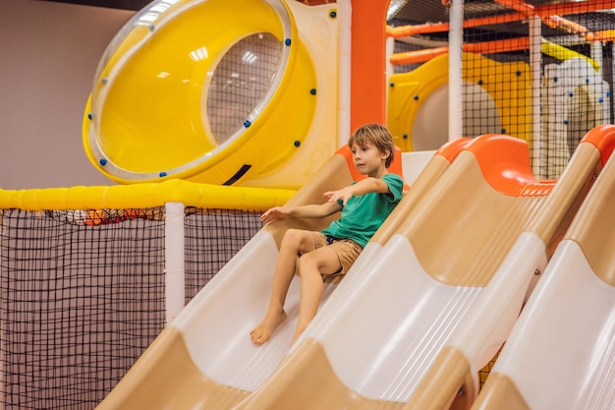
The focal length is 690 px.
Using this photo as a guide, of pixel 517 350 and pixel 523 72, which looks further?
pixel 523 72

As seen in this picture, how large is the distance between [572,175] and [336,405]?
845 mm

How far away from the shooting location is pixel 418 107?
468cm

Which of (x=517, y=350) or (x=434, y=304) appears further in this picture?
(x=434, y=304)

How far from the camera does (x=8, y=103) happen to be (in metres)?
4.39

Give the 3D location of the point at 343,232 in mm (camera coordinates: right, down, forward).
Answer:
(111, 85, 2129)

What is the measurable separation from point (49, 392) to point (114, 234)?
0.87m

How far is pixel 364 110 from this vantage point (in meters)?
2.87

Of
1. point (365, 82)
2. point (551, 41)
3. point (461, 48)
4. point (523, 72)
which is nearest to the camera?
point (365, 82)

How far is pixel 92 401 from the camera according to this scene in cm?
262

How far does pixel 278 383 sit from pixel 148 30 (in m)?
2.01

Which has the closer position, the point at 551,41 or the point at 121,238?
the point at 121,238

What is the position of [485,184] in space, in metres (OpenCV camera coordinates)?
(0.55, -0.06, 2.13)

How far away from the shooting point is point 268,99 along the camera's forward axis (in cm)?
269

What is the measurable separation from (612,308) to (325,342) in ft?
2.12

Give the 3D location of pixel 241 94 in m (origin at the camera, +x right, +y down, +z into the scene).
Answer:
(-0.29, -0.49, 3.06)

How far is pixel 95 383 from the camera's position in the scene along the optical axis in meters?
3.08

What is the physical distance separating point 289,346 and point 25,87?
329cm

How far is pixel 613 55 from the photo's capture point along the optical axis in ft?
16.6

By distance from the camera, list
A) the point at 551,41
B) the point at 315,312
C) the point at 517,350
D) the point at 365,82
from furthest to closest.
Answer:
the point at 551,41 > the point at 365,82 > the point at 315,312 > the point at 517,350

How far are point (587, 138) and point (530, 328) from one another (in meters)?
0.74

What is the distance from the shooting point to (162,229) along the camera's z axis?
3422mm

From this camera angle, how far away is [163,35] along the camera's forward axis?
3057 mm
